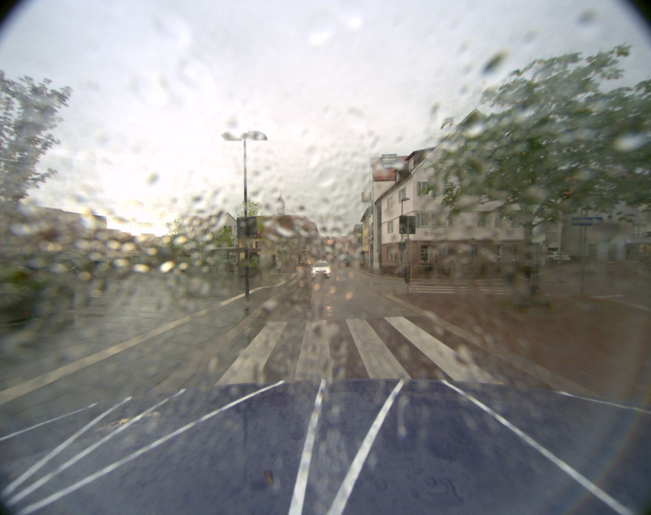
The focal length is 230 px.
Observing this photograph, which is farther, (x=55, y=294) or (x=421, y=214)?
(x=421, y=214)

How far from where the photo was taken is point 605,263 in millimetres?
34340

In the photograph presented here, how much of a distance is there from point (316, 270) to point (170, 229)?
22.4 meters

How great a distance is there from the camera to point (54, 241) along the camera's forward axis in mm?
38035

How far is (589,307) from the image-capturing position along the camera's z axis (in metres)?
7.19

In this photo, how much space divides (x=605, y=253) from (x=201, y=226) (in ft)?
300

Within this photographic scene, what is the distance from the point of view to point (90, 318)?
659 centimetres

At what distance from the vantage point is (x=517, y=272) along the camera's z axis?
672 cm

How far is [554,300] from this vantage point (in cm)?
882

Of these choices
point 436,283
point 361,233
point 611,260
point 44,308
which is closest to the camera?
point 44,308

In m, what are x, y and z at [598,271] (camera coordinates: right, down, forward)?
(40.03, 1.97, 34.41)

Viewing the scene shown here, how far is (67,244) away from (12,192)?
49.1 m

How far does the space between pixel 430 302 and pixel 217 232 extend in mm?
61197

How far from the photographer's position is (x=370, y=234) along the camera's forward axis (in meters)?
38.2

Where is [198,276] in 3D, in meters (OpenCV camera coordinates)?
(-12.22, 1.87, 22.42)

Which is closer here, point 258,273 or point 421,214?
point 421,214

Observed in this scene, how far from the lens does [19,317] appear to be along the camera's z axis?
5.52 meters

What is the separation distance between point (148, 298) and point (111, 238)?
5260 cm

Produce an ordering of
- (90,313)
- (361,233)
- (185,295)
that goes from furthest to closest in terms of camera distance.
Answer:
1. (361,233)
2. (185,295)
3. (90,313)

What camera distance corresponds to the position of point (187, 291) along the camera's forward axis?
12.5 metres

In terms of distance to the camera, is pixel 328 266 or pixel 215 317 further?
pixel 328 266

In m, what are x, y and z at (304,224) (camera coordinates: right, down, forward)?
(-4.99, -7.77, 55.24)

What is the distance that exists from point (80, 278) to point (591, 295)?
116 feet
